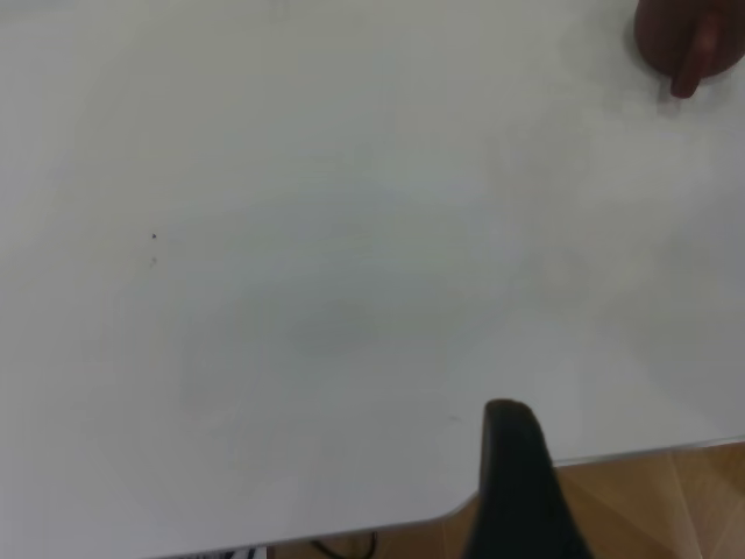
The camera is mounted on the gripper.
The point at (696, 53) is 7 cm above the table.
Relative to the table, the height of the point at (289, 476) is 0 cm.
